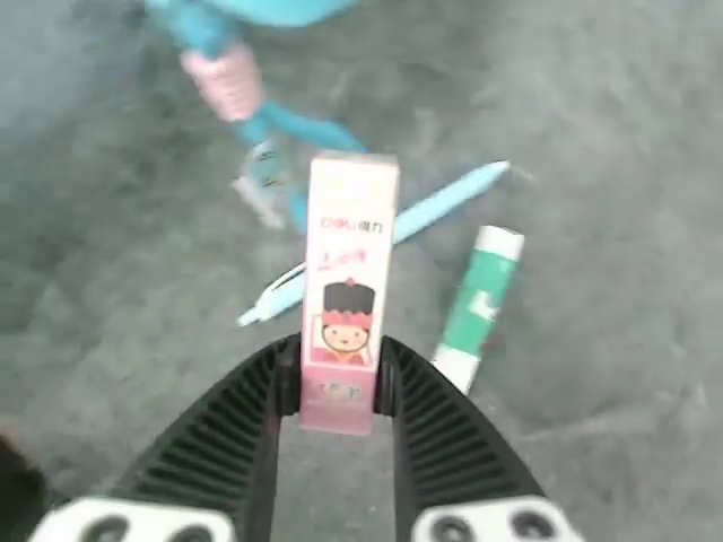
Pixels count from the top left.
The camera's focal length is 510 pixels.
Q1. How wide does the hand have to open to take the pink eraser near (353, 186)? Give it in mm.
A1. Best guess: 18 mm.

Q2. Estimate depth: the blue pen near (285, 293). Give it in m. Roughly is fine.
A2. Around 0.24 m.

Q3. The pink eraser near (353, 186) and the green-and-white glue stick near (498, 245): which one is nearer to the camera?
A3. The pink eraser is closer.

